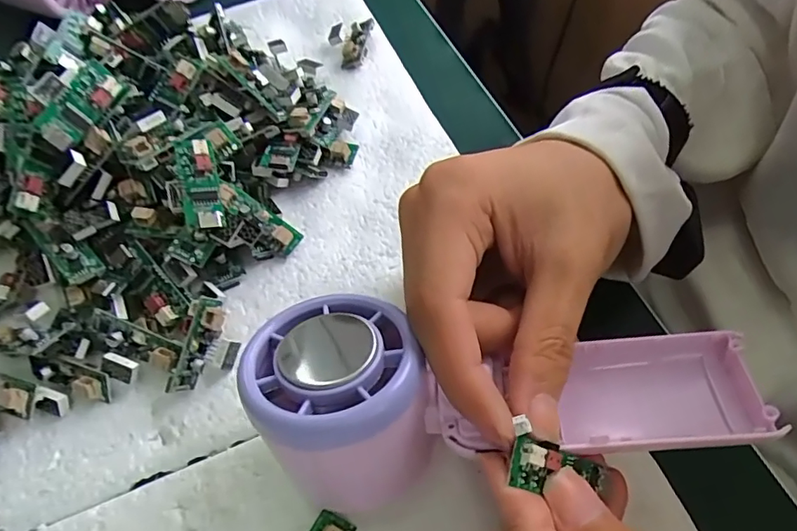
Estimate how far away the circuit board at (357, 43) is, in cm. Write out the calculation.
Opposite edges: (361, 21), (349, 70)
Actual size: about 2.9 cm
Apparent size = sqrt((361 - 349)^2 + (70 - 21)^2) = 50 px
Focal length: about 520 px
Distance from the camera = focal length * actual size / apparent size = 520 * 2.9 / 50 = 30.2 cm
